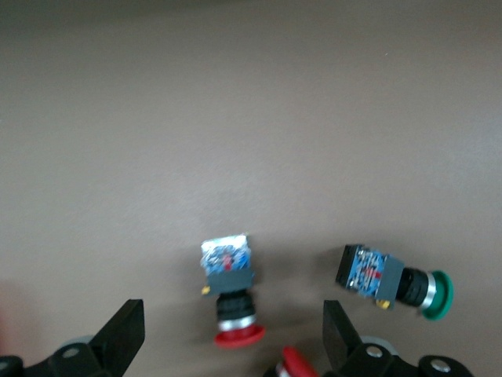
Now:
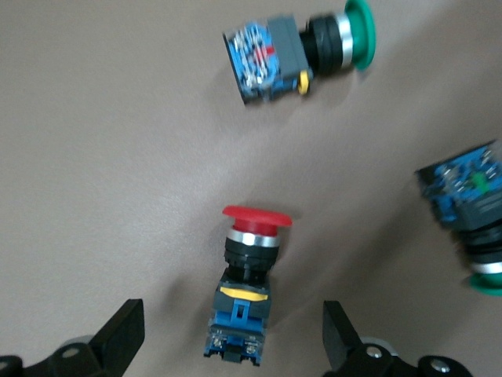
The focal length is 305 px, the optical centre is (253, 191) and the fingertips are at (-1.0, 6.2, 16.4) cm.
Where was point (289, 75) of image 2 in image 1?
[379, 297]
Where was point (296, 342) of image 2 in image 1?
out of view
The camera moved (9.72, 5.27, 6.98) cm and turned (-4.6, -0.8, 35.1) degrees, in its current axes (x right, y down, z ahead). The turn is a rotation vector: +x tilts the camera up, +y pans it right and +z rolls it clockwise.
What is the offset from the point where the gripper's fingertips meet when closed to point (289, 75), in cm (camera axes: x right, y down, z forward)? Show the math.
Same point in image 1: (379, 297)
Lens distortion: small
Without the rotation = (379, 297) rotated by (4.6, 0.8, -35.1) degrees = (413, 181)
Shift in x = 413 - 289 = 124 px
Pixels from centre = 413 - 253 = 160 px
Depth = (focal length × move right - pixels from centre × move ahead) / shift = (305 × 9.72 - 160 × 6.98) / 124 = (2964.6 - 1116.8) / 124 = 1847.8 / 124 = 14.9 cm
Right of the camera = (x - centre x) × depth / focal length = (289 - 253) × 14.9 / 305 = 1.8 cm
Down from the camera = (y - centre y) × depth / focal length = (75 - 191) × 14.9 / 305 = -5.7 cm
Offset = (right, down, depth) - fingertips = (1.8, -5.7, 14.9) - (-1.0, 6.2, 16.4) = (2.8, -11.9, -1.5) cm
Between the fingers? no
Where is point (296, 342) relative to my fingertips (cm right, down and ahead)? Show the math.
Same point in image 1: out of view, so can't triangulate
Depth by eye ≈ 18.0 cm
Right of the camera = (x - centre x) × depth / focal length = (296 - 253) × 18.0 / 305 = 2.5 cm
Down from the camera = (y - centre y) × depth / focal length = (342 - 191) × 18.0 / 305 = 8.9 cm
Offset = (right, down, depth) - fingertips = (2.5, 8.9, 18.0) - (-1.0, 6.2, 16.4) = (3.5, 2.7, 1.6) cm
Between the fingers? no
